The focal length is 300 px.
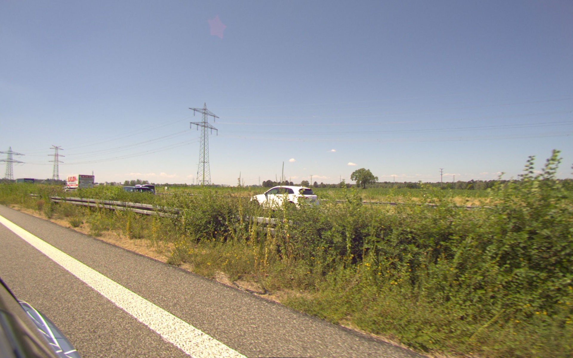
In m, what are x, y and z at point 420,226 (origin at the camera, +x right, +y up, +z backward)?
(1.81, -0.63, -3.92)

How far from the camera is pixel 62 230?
9627 mm

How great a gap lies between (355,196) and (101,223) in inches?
386

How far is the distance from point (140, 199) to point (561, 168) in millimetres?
10103

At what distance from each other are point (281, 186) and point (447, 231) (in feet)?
9.43

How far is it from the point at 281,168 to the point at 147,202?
6.60 metres

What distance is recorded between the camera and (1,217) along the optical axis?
1393 cm

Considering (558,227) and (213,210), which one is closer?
(558,227)

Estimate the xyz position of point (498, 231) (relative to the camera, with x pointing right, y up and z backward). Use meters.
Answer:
(2.46, -0.60, -3.37)

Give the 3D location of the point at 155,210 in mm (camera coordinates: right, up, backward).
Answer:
(-3218, -812, -7591)

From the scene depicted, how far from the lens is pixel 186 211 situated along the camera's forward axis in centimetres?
754

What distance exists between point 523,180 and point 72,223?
1246 cm

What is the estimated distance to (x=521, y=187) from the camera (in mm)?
3300

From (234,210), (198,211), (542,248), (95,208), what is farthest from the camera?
(95,208)

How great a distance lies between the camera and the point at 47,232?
9.13 m

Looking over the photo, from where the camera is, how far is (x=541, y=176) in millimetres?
3303

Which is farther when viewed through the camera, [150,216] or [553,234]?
[150,216]

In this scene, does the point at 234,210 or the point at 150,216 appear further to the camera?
the point at 150,216

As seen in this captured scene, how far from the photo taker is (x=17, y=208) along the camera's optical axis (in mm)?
19007

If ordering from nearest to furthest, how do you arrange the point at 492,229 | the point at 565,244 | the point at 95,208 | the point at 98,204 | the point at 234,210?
the point at 565,244 → the point at 492,229 → the point at 234,210 → the point at 98,204 → the point at 95,208

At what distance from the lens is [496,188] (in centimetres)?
360

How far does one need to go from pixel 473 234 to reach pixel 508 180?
2.57ft

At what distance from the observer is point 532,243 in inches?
119
